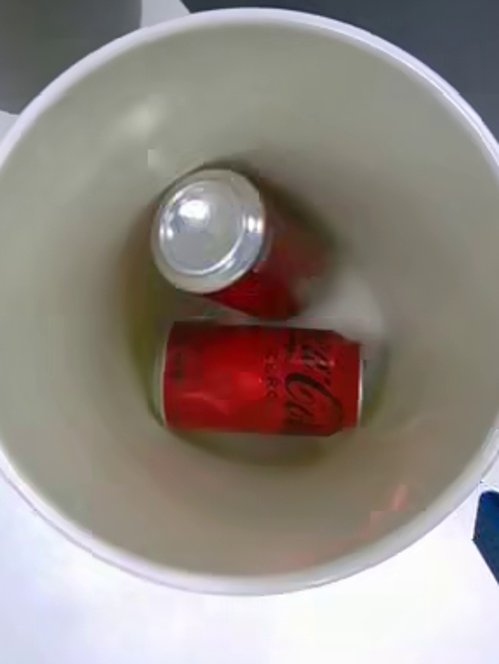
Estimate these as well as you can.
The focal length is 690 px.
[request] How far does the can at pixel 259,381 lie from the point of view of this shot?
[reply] About 35.3 centimeters.
